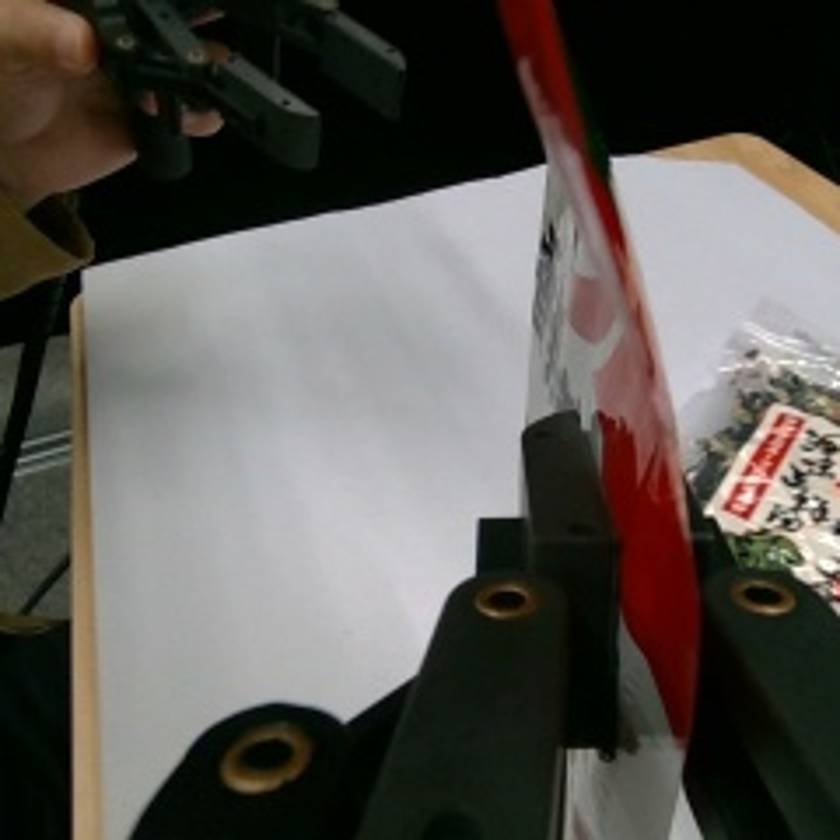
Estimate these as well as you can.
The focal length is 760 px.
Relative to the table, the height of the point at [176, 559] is 0 mm.
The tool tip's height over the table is 207 mm.
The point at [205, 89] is 193 mm above the table.
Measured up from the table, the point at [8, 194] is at 127 mm.
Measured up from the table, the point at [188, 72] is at 198 mm.
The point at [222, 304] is 0 mm above the table.
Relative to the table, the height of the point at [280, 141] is 179 mm.
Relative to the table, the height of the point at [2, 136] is 155 mm.
